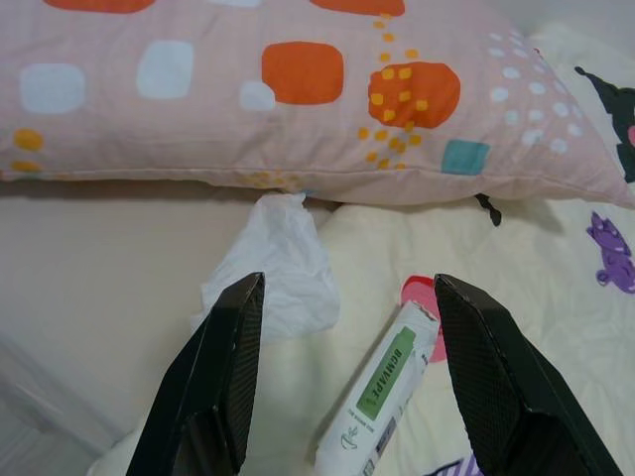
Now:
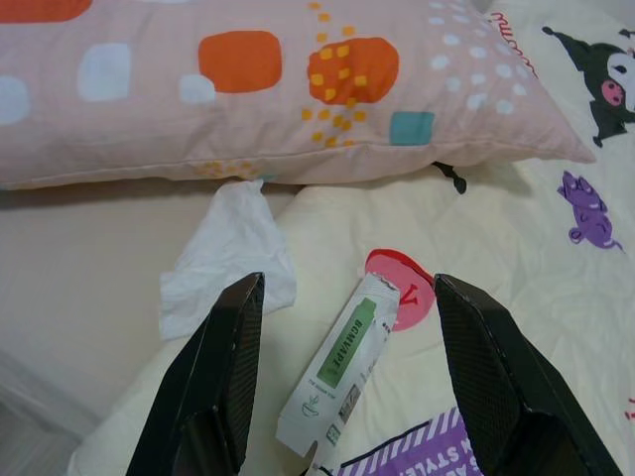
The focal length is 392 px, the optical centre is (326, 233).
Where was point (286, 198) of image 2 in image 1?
[325, 215]
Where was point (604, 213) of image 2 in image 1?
[628, 257]
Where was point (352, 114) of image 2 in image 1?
[408, 137]
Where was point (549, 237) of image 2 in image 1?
[578, 277]
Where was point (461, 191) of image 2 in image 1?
[496, 224]
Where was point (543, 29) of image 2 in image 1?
[575, 68]
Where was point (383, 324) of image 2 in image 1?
[422, 356]
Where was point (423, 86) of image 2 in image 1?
[482, 117]
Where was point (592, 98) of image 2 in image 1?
[619, 141]
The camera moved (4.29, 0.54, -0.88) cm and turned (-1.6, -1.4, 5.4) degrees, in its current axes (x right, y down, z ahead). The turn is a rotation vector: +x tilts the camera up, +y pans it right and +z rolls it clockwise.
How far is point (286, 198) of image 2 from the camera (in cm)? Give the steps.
Match in image 1: (325, 215)
Lens distortion: small
With the camera's turn undone = (325, 215) rotated by (1.6, 1.4, -5.4) degrees = (332, 204)
Shift in x = 332 - 286 = 46 px
Pixels from centre = 332 - 326 = 6 px
Depth = (focal length * move right - pixels from centre * move ahead) / shift = (392 * 4.29 - 6 * (-0.88)) / 46 = (1681.68 - (-5.28)) / 46 = 1686.96 / 46 = 36.7 cm
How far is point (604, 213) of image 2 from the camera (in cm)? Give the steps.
Match in image 1: (628, 257)
Lens distortion: small
With the camera's turn undone = (628, 257) rotated by (1.6, 1.4, -5.4) degrees = (644, 217)
Shift in x = 644 - 604 = 40 px
Pixels from centre = 644 - 326 = 318 px
Depth = (focal length * move right - pixels from centre * move ahead) / shift = (392 * 4.29 - 318 * (-0.88)) / 40 = (1681.68 - (-279.84)) / 40 = 1961.52 / 40 = 49.0 cm
